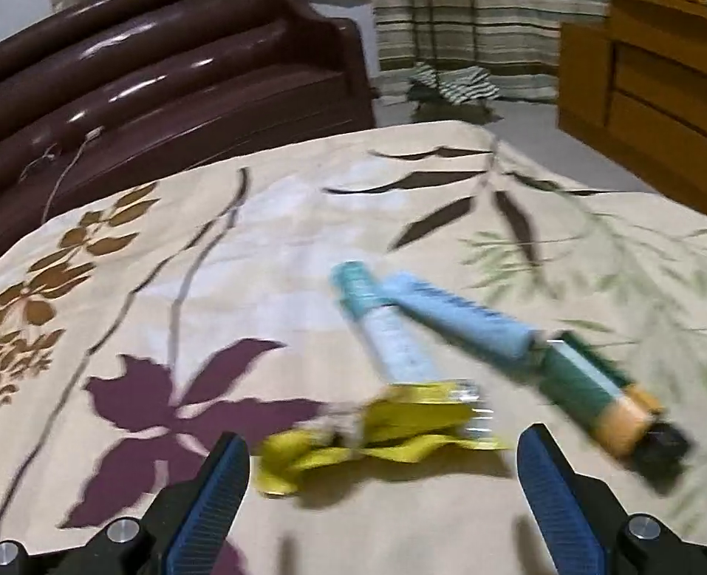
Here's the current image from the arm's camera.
**Question:** what is distance between the spot at pixel [472, 342] and the spot at pixel [493, 57]
(Unit: cm)
**Answer:** 212.0 centimetres

**Question:** Between the spot at pixel [41, 36] and the spot at pixel [637, 426], how far is it (cm)?
**Answer:** 228.7 centimetres

**Question:** How far is the spot at pixel [213, 462] from the spot at pixel [320, 129] (cm)?
**Answer:** 176.0 centimetres

**Question:** Work out which of the spot at pixel [472, 342] and the spot at pixel [320, 129] is closer to the camera.
**Answer:** The spot at pixel [472, 342]

**Question:** Estimate the camera's range to the spot at pixel [493, 57]. (Unit: cm)
**Answer:** 188.0 centimetres

**Question:** Please report the distance between the lens and the spot at pixel [637, 426]. (Unit: cm)
**Answer:** 12.8 centimetres

**Question:** Identify the one closer to the camera: the spot at pixel [41, 36] or the spot at pixel [213, 462].
**Answer:** The spot at pixel [213, 462]

**Question:** Distance of the spot at pixel [345, 328] from the lens (cm)?
**Answer:** 21.1 centimetres

